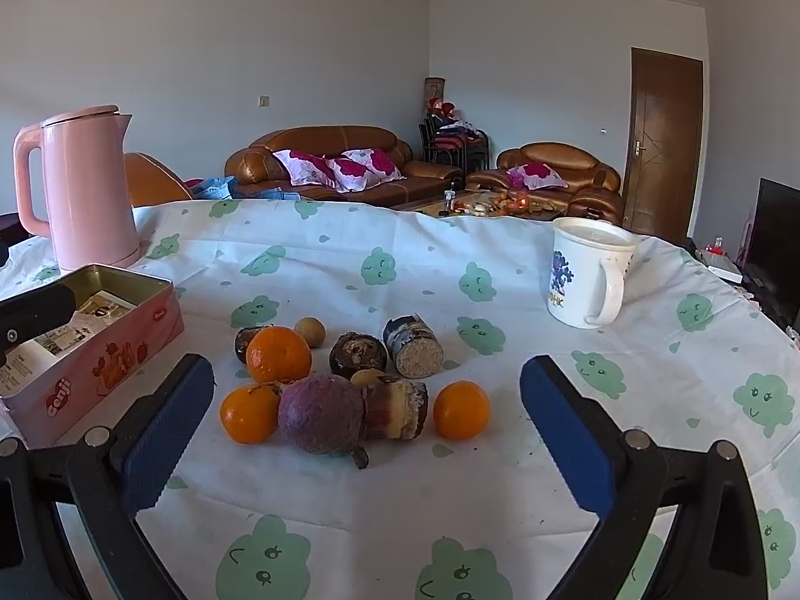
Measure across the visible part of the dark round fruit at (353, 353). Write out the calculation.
True span ≈ 4.2 cm
Endpoints: (329, 359), (385, 347)
Apparent span = sqrt((385 - 329)^2 + (359 - 347)^2) = 57 px
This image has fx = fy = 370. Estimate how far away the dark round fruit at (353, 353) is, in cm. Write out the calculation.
Depth = focal length * true span / apparent span = 370 * 4.2 / 57 = 27.3 cm
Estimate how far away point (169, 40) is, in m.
2.10
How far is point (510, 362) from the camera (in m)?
0.28
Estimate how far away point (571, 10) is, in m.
3.09
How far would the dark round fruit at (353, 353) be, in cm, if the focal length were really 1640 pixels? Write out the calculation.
Depth = focal length * true span / apparent span = 1640 * 4.2 / 57 = 120.8 cm
